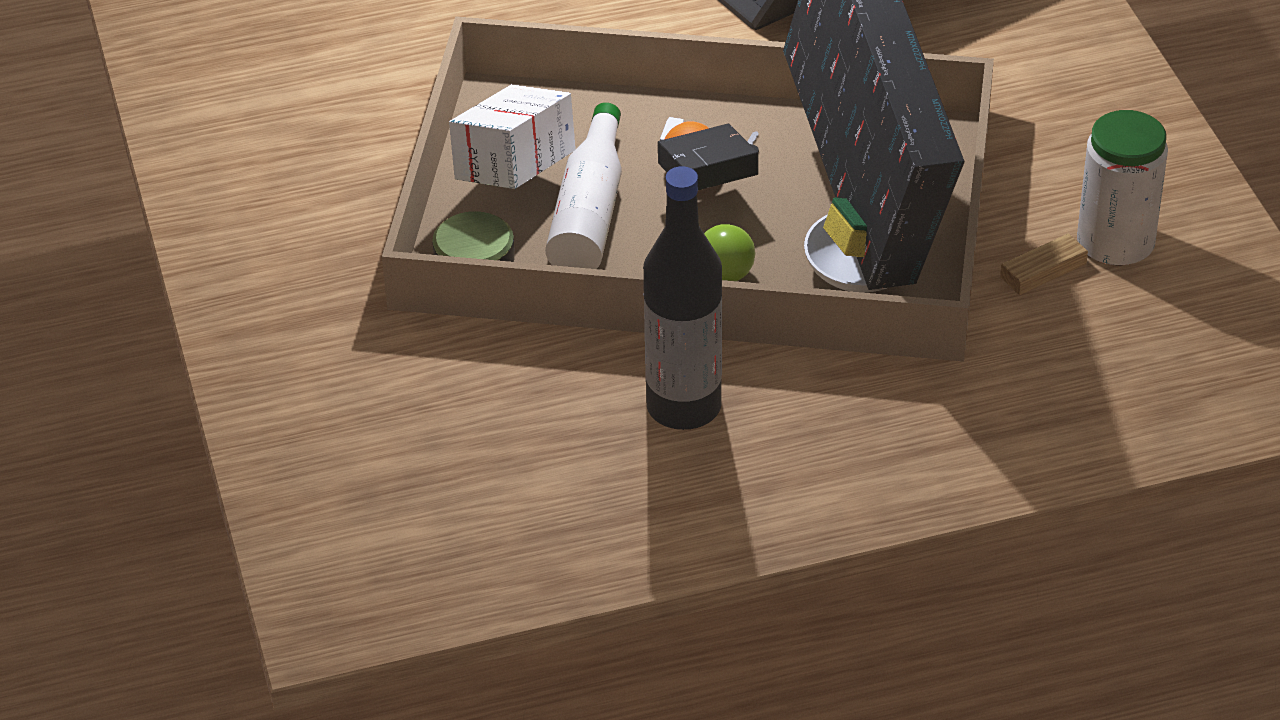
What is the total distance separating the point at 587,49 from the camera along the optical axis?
11.128 ft

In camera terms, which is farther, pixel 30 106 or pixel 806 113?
pixel 30 106

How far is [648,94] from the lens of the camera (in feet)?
11.18

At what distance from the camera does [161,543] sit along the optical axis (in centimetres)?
395.1

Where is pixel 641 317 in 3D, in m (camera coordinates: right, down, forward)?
(0.002, -0.044, 3.123)

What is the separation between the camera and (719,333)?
297.7cm

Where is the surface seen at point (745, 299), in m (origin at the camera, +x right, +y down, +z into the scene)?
(0.107, -0.061, 3.084)

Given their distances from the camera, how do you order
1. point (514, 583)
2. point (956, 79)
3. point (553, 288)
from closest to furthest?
1. point (514, 583)
2. point (553, 288)
3. point (956, 79)

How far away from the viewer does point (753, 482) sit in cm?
298.4

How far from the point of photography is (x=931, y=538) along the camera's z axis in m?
2.93

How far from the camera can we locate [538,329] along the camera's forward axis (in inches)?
123.77

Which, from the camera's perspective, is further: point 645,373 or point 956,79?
point 956,79

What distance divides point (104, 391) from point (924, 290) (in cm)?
142.6

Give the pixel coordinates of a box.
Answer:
(710, 155)

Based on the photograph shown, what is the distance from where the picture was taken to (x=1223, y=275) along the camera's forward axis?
318.5cm

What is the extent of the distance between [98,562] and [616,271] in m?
1.13

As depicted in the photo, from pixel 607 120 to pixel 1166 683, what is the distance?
1052mm

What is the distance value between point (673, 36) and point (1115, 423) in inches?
27.26
